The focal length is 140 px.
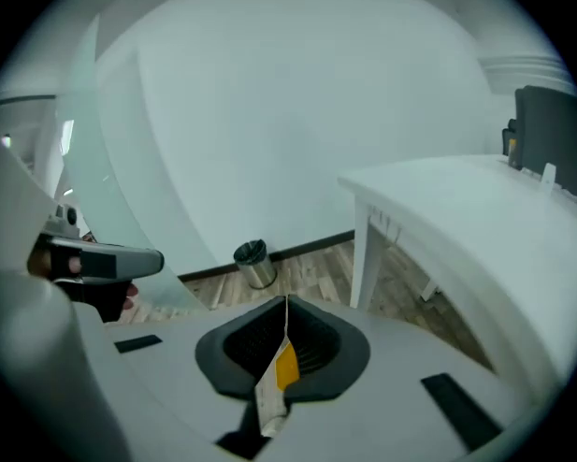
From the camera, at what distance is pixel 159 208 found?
2.986 feet

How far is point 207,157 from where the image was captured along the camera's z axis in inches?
31.51

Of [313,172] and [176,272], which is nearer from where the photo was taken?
[313,172]

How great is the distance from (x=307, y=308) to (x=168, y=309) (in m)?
1.562

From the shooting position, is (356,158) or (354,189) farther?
(356,158)

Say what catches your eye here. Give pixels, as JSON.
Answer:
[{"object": "white table", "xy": [450, 204]}]

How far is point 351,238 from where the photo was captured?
1222mm

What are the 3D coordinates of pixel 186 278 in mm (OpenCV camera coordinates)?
(-1042, 493, 1235)

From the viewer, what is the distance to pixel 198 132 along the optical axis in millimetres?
712

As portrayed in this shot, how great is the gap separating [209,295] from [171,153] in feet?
3.753

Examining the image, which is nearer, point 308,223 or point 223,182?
point 223,182

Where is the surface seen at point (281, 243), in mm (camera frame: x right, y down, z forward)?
(-55, 105, 1169)

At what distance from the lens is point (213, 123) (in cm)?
70.2

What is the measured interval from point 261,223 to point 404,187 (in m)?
0.969

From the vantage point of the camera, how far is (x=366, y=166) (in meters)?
0.916

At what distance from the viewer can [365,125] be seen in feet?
2.517

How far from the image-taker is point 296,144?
82.0 cm

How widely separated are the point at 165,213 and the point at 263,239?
847 mm
